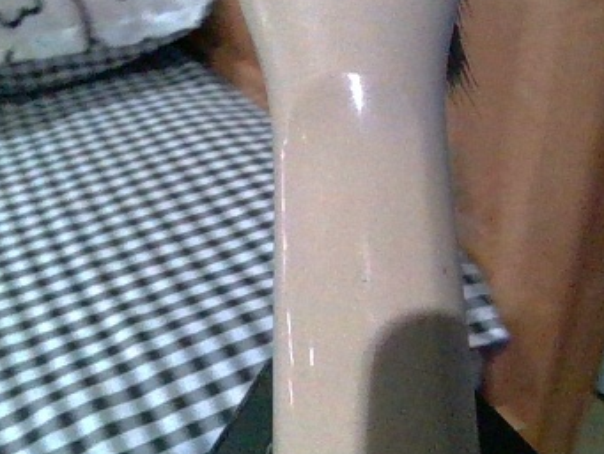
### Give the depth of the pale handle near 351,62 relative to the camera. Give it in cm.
9.0cm

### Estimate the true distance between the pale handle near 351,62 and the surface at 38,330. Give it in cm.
44.8cm

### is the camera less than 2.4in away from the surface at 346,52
no

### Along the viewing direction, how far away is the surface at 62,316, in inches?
19.5in

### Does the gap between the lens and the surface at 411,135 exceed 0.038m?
yes

